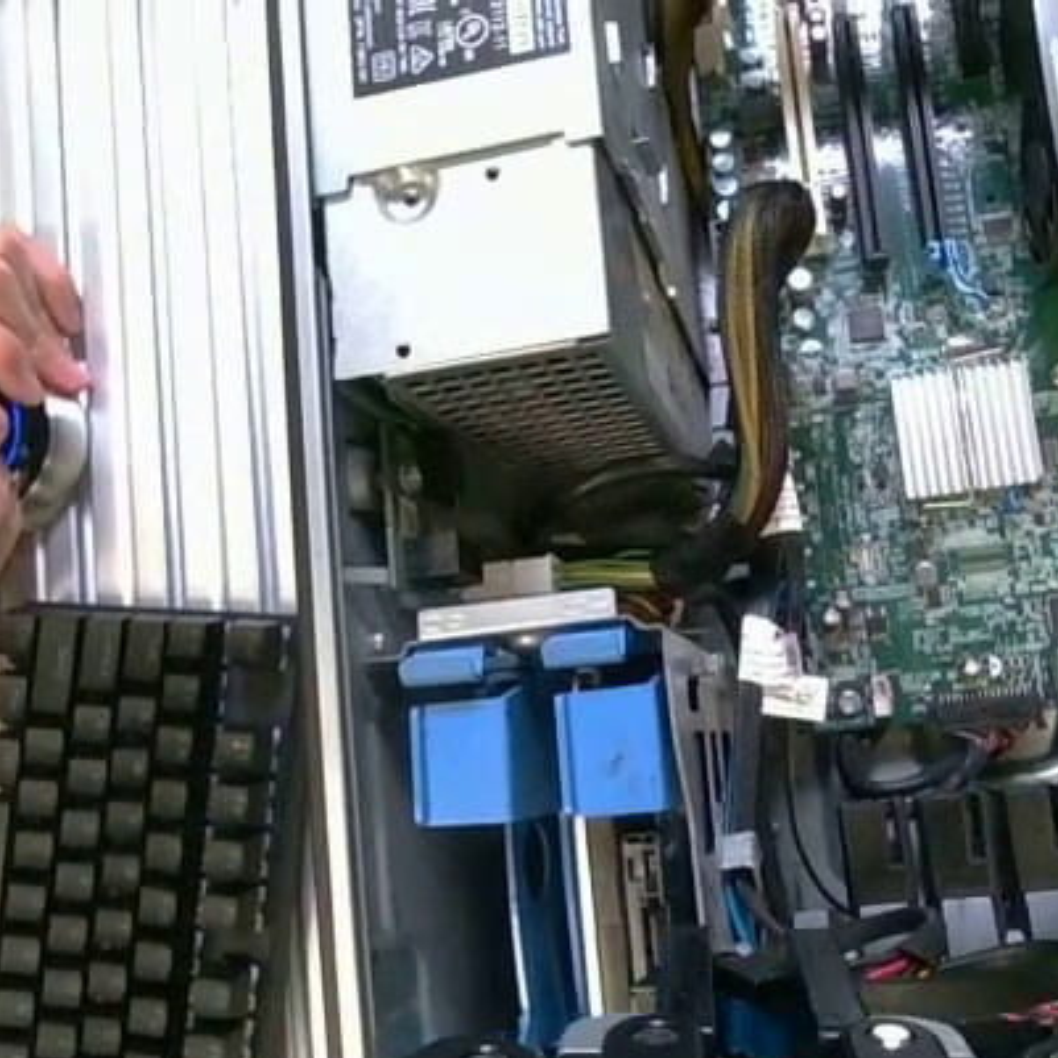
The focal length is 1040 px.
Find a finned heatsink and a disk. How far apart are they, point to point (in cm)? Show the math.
Finned heatsink: pixel (966, 428), depth ≈ 34.0 cm
Disk: pixel (626, 914), depth ≈ 22.0 cm
Offset in the image plane ≈ 16.7 cm
Depth offset = 34.0 − 22.0 = 12.0 cm
Total distance = √(offset in the image plane² + depth offset²) = √(16.7² + 12.0²) = 20.6 cm
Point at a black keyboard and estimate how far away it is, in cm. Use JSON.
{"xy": [104, 898], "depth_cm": 38.1}
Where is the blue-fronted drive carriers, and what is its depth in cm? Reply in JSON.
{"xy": [616, 750], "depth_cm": 21.7}
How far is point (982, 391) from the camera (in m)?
0.34
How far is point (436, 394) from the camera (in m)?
0.24
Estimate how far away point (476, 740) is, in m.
0.22
